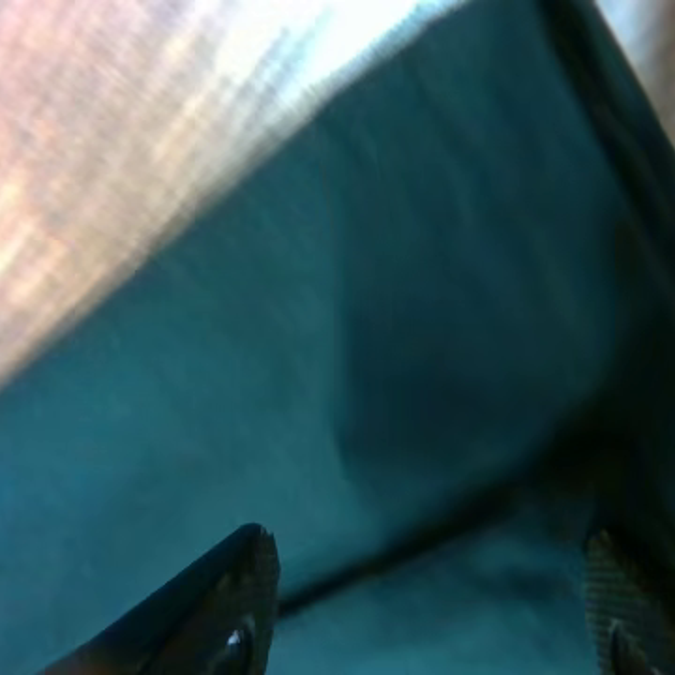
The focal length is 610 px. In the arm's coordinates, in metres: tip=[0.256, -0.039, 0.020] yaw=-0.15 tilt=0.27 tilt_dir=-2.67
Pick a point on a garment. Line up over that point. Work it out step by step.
Garment: at (458, 308)
Where the gripper would land: (458, 449)
Offset right in the picture: about -0.001 m
Offset up in the picture: about 0.029 m
Picture right, in the arm's axes = (cos(yaw), sin(yaw)) = (cos(-0.15), sin(-0.15)) = (0.989, -0.149)
Picture up, in the arm's axes = (-sin(yaw), cos(yaw)) = (0.149, 0.989)
Move = offset right * picture right + offset up * picture up = -0.001 * (0.989, -0.149) + 0.029 * (0.149, 0.989) = (0.003, 0.029) m
Goal = tip + move = (0.256, -0.039) + (0.003, 0.029) = (0.259, -0.010) m
Distance to move = sqrt(0.003^2 + 0.029^2) = 0.029 m
Lined up to begin with (within 0.02 m)? 0.029 >= 0.02, so no
